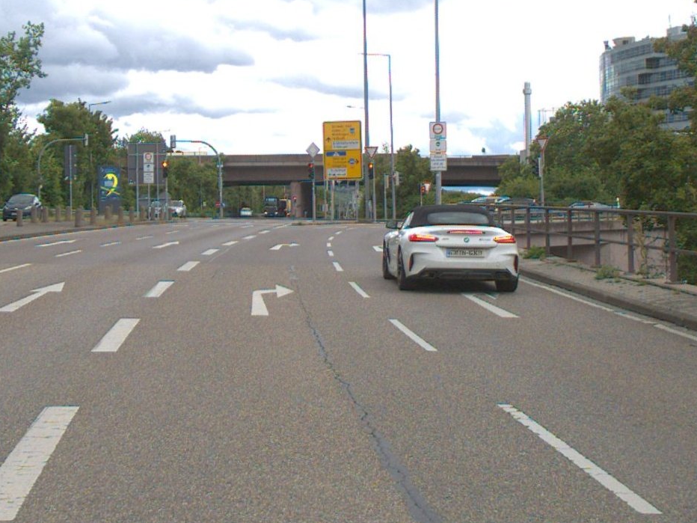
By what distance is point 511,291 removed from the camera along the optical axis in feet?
61.8

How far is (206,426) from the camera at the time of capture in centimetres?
797

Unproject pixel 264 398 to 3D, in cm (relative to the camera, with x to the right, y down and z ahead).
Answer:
(-63, 97, 909)

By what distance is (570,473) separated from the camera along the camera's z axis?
6.88 m

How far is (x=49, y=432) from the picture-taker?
7.63 metres

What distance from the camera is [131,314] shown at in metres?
15.0

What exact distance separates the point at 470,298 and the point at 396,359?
22.4ft

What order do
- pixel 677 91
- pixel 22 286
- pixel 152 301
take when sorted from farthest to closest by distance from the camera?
pixel 677 91 → pixel 22 286 → pixel 152 301

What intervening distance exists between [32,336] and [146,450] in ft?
19.5

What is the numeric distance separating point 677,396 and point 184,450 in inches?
161

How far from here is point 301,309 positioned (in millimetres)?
15928

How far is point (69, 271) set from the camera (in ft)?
75.8

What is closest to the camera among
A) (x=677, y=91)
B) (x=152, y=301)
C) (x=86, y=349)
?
(x=86, y=349)

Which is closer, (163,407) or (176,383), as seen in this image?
(163,407)

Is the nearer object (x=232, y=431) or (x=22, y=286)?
(x=232, y=431)

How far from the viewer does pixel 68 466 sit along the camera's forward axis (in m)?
6.76

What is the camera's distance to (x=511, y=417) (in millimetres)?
8432

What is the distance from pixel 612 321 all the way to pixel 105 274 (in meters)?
10.2

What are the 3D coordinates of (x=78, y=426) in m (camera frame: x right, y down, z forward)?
(-1.75, 1.02, 7.83)

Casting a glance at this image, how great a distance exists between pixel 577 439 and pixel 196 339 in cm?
573

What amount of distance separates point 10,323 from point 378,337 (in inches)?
168

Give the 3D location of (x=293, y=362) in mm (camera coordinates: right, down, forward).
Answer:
(-497, 865, 10953)
